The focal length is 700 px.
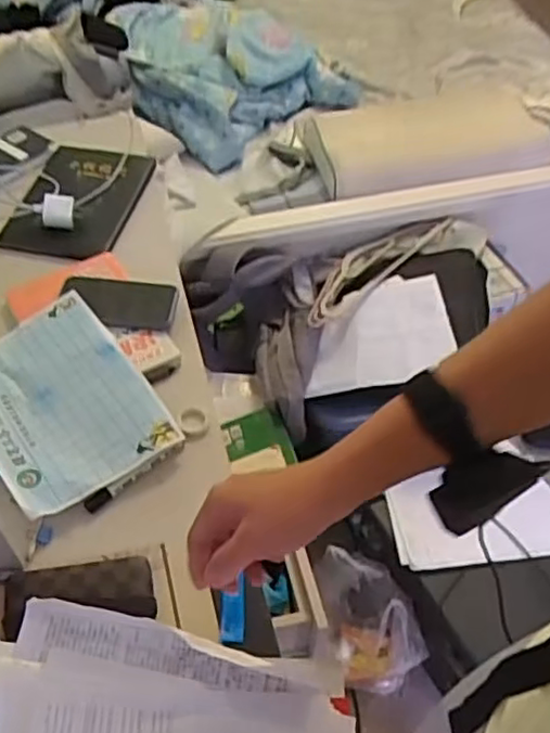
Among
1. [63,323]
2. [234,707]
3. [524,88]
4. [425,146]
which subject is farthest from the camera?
[524,88]

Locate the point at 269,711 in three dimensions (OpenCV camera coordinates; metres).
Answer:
(-0.004, 0.286, 0.543)

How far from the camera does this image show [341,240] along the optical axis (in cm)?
156.8

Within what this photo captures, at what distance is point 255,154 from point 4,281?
0.80 metres

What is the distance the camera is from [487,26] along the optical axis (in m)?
2.14

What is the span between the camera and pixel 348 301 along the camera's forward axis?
1.44 m

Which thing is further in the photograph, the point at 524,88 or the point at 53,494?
the point at 524,88

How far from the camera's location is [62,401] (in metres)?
0.85

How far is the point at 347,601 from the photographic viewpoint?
1423 mm

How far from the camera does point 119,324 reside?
0.94 m

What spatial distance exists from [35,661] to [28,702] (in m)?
0.04

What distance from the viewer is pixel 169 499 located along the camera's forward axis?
0.82 m

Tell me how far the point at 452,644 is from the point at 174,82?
1286 millimetres

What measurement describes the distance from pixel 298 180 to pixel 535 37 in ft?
3.22

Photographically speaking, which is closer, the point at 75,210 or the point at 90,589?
the point at 90,589

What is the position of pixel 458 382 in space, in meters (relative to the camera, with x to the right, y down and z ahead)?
(0.113, 0.012, 0.453)

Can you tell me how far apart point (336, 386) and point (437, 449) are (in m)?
0.89

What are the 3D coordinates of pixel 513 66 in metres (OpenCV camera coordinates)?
(0.596, -0.741, 1.990)

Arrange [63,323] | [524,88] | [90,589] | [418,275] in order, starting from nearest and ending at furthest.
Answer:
1. [90,589]
2. [63,323]
3. [418,275]
4. [524,88]

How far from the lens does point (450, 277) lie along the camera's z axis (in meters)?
1.46

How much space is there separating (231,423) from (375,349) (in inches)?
12.43

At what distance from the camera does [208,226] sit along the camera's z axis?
151.2 cm

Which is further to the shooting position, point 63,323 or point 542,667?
point 63,323
